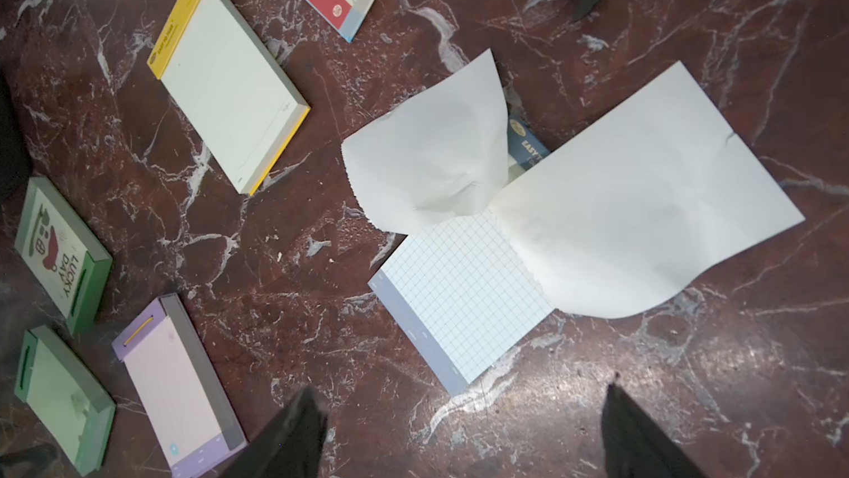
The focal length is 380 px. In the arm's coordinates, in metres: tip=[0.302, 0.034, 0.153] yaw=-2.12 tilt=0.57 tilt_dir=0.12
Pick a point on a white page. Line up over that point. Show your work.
White page: at (654, 195)
Spot straight below the gripper: (541, 283)
Gap right in the picture ≈ 0.057 m
Gap up in the picture ≈ 0.047 m
Picture right, in the arm's axes = (cos(yaw), sin(yaw)) = (cos(-2.12), sin(-2.12)) = (-0.522, -0.853)
Picture up, in the arm's axes = (-sin(yaw), cos(yaw)) = (0.853, -0.522)
Move = gap right × picture right + gap up × picture up = 0.057 × (-0.522, -0.853) + 0.047 × (0.853, -0.522) = (0.010, -0.073) m
Goal = tip + move = (0.302, 0.034) + (0.010, -0.073) = (0.312, -0.039) m
Length of the move = √(0.010² + (-0.073)²) = 0.074 m
Lined up before the move (within 0.02 m)? 0.074 ≥ 0.02, so no
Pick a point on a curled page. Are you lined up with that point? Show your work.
Curled page: at (427, 159)
Spot straight below the gripper: (541, 283)
Gap right in the picture ≈ -0.071 m
Gap up in the picture ≈ 0.066 m
Picture right, in the arm's axes = (cos(yaw), sin(yaw)) = (cos(-2.12), sin(-2.12)) = (-0.522, -0.853)
Picture up, in the arm's axes = (-sin(yaw), cos(yaw)) = (0.853, -0.522)
Move = gap right × picture right + gap up × picture up = -0.071 × (-0.522, -0.853) + 0.066 × (0.853, -0.522) = (0.093, 0.026) m
Goal = tip + move = (0.302, 0.034) + (0.093, 0.026) = (0.395, 0.060) m
Length of the move = √(0.093² + 0.026²) = 0.097 m
Lined up (within 0.02 m)? 0.097 ≥ 0.02, so no
